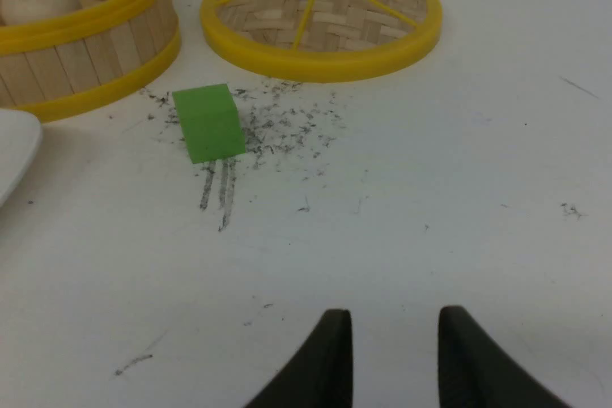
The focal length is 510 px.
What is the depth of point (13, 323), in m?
0.240
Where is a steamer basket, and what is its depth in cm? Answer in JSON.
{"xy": [81, 58], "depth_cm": 34.9}
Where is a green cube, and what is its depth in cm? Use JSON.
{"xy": [207, 114], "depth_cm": 31.0}
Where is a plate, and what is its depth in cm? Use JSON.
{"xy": [21, 131], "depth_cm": 32.3}
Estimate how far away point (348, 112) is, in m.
0.374
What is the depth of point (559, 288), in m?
0.261
